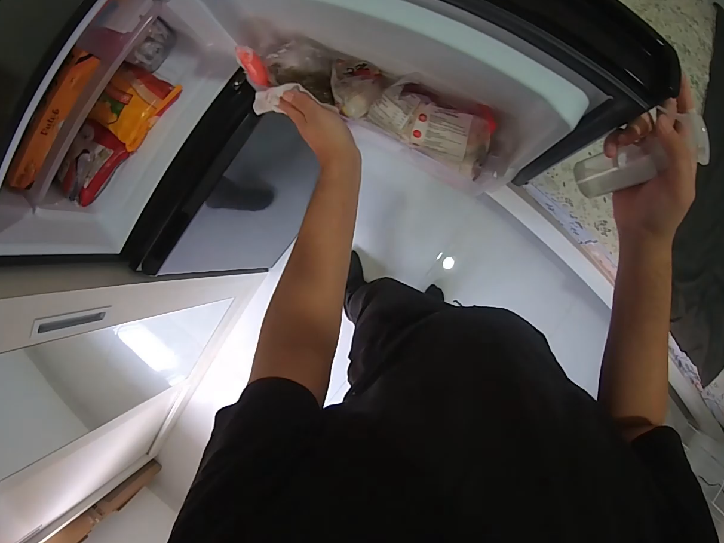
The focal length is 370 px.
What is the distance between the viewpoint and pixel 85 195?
0.57 metres

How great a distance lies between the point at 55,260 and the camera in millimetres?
540

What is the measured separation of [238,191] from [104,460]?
1.16 m

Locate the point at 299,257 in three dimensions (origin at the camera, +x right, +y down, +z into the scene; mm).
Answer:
(-71, -16, 414)

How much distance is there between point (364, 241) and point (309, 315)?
1036 millimetres

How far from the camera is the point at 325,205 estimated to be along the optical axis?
1.402ft

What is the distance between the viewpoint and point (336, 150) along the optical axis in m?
0.43

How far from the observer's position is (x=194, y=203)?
668mm

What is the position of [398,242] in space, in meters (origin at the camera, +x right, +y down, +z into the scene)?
(0.144, -0.113, 1.433)

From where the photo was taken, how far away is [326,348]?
0.40 metres

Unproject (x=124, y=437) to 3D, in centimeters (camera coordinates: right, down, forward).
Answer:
(-90.5, 63.5, 108.9)

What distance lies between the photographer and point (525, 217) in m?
1.21

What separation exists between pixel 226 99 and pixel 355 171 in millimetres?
359

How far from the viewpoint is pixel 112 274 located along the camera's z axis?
0.63 meters

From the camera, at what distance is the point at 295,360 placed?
371 mm

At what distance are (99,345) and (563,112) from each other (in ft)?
7.00

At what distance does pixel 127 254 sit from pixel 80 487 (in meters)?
1.00

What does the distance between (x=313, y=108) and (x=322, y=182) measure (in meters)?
0.10
